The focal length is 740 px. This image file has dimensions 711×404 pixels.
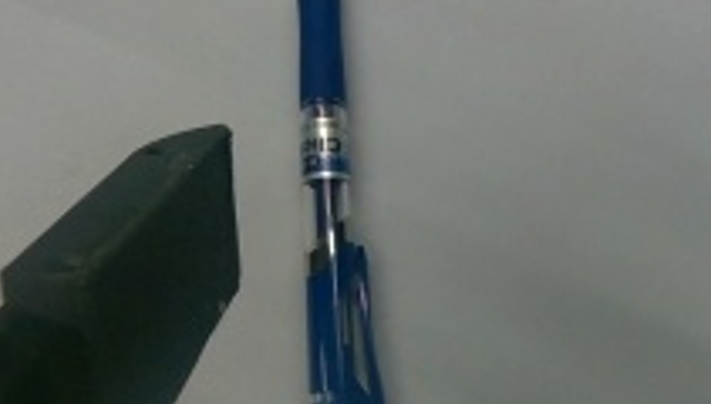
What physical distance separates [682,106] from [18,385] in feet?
0.530

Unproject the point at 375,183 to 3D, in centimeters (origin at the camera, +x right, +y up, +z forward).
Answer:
(0.5, 0.5, 18.5)

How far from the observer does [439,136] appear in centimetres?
18.5

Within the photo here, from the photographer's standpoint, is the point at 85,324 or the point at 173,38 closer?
the point at 85,324

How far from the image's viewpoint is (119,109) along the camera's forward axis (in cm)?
20.0

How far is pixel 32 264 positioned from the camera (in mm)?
71

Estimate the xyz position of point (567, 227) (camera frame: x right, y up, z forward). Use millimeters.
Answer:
(52, -6, 175)

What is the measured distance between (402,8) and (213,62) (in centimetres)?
5.3

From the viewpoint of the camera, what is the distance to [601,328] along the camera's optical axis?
0.168 metres

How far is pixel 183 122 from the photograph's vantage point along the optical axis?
0.197 m

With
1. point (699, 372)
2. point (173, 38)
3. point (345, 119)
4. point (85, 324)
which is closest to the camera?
point (85, 324)

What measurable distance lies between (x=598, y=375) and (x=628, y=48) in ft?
0.274

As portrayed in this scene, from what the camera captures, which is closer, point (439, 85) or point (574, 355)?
point (574, 355)

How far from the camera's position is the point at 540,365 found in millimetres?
168

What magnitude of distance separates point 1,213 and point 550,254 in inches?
5.41

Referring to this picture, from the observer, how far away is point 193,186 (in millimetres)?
89

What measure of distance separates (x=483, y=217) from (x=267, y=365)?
0.200ft

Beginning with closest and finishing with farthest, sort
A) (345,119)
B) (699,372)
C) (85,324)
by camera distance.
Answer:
(85,324) → (699,372) → (345,119)

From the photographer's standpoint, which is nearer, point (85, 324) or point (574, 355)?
point (85, 324)

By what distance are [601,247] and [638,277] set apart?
0.011 metres

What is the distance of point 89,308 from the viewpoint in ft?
0.226

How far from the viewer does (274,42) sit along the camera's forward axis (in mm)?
199

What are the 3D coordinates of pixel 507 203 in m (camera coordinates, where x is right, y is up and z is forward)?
(0.037, 0.000, 0.178)
